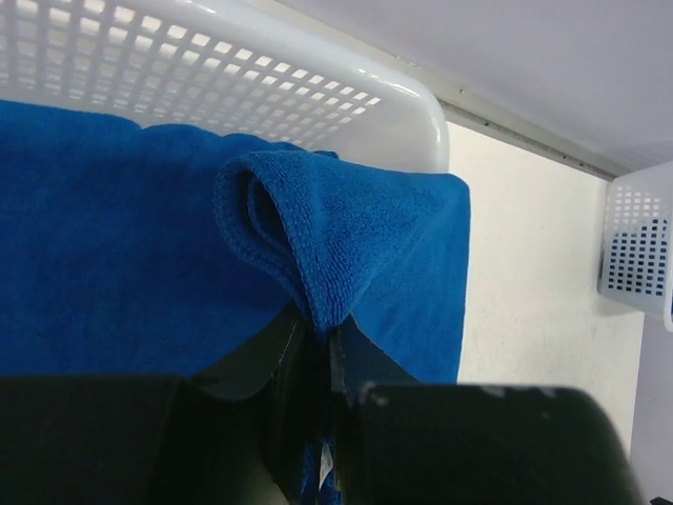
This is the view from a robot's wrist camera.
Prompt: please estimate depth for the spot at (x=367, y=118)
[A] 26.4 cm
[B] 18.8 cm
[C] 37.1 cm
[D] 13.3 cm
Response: A

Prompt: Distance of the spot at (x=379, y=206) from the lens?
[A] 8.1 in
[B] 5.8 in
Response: B

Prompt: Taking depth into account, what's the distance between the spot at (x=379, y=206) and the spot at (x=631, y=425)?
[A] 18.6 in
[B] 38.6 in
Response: B

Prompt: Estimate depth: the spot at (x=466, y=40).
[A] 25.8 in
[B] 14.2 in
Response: B

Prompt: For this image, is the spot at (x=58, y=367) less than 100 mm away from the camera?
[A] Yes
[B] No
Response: B

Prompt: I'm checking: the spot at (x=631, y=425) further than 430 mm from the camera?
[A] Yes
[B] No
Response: A

